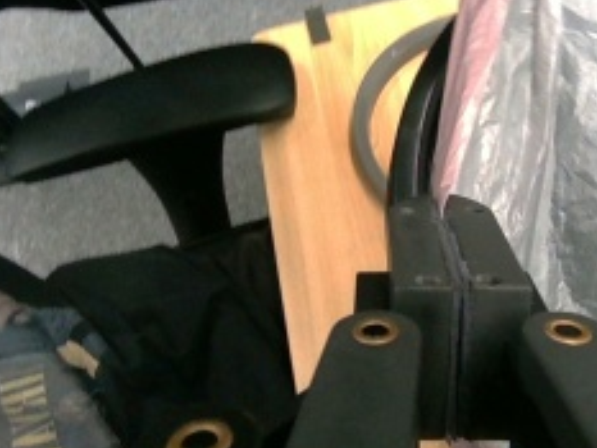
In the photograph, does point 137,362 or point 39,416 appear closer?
point 39,416

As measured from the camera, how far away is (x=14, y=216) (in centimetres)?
140.3

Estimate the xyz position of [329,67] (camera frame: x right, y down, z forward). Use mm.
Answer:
(32, -155, 549)

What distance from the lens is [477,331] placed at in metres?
0.078

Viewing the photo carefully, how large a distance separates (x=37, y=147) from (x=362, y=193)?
291 mm

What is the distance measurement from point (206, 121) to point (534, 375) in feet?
1.526

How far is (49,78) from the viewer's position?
159.6 cm

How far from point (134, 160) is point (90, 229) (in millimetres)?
816

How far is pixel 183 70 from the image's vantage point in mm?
532

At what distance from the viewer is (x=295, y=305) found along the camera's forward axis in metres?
0.434

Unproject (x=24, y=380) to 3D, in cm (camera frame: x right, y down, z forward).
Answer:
(-17.0, 9.9, 38.4)

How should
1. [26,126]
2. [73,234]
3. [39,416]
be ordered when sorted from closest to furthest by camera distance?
[39,416]
[26,126]
[73,234]

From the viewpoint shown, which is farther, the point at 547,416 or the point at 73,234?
the point at 73,234

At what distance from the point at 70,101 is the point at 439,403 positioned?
1.748 ft

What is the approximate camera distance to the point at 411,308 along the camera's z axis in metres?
0.079

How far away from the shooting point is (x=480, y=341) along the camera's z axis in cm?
7.9

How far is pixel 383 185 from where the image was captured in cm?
46.1

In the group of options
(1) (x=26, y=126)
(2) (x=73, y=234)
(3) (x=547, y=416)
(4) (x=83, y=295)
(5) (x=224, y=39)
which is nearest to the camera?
(3) (x=547, y=416)

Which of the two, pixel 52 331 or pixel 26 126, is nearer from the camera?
pixel 52 331

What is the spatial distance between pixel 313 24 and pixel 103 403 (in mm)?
405

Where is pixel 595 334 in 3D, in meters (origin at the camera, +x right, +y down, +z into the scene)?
(0.038, 0.014, 0.067)

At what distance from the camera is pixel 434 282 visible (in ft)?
0.262
